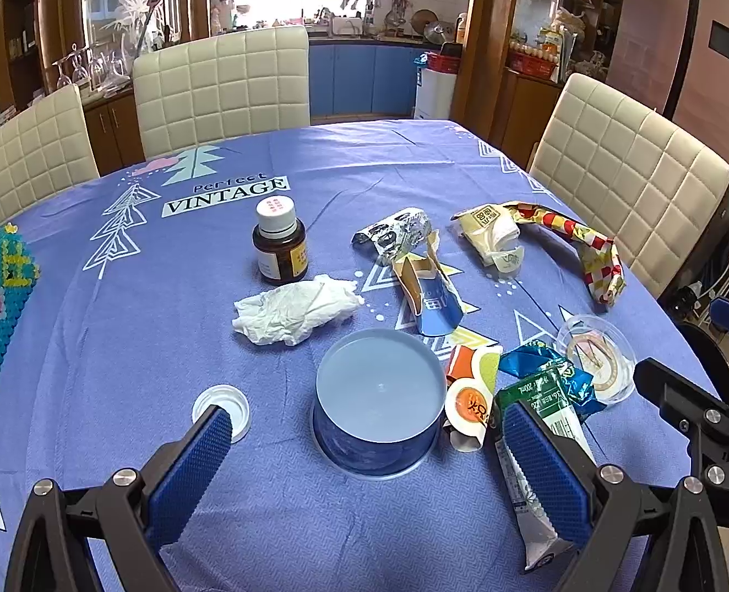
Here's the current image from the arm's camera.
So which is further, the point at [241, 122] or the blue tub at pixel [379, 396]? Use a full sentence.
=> Of the point at [241, 122] and the blue tub at pixel [379, 396], the camera is farther from the point at [241, 122].
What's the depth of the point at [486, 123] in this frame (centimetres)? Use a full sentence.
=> The camera is separated from the point at [486, 123] by 169.4cm.
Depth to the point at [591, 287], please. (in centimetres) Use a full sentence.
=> The point at [591, 287] is at a depth of 30.0cm.
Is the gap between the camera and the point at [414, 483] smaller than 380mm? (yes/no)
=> Yes
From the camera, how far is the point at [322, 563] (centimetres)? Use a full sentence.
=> The distance between the lens and the point at [322, 563] is 14.4cm.
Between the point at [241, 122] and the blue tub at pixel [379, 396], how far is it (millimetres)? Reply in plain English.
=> Straight-line distance, the blue tub at pixel [379, 396] to the point at [241, 122]: 697mm.
